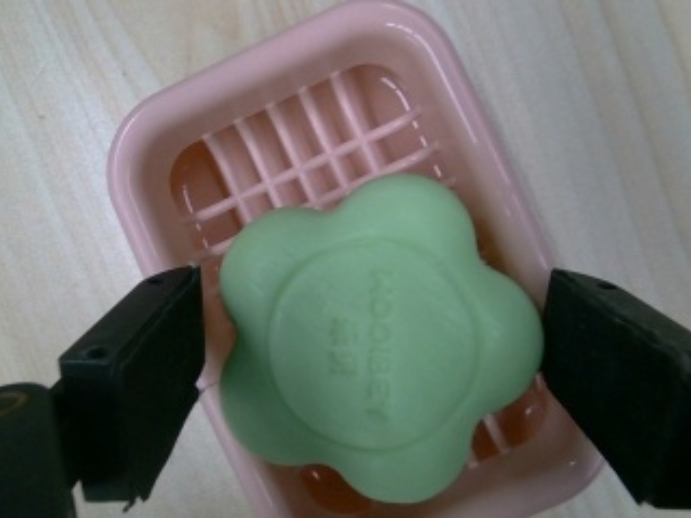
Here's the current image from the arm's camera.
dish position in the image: (x=150, y=141)
